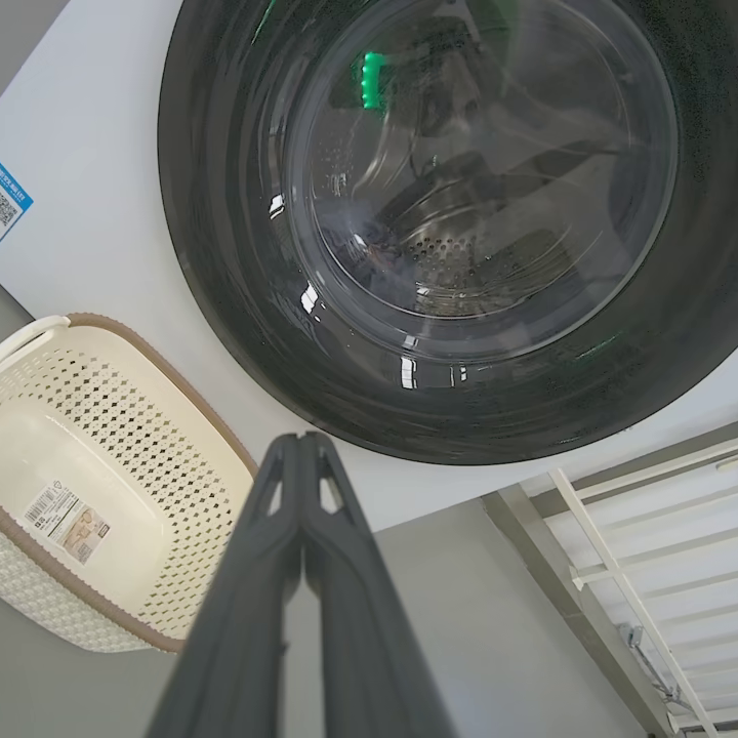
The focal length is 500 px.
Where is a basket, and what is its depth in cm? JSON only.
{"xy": [82, 483], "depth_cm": 52.2}
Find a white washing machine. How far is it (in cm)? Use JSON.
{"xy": [550, 216], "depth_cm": 39.8}
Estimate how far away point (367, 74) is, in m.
0.375
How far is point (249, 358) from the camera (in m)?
0.457
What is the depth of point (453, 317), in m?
0.455
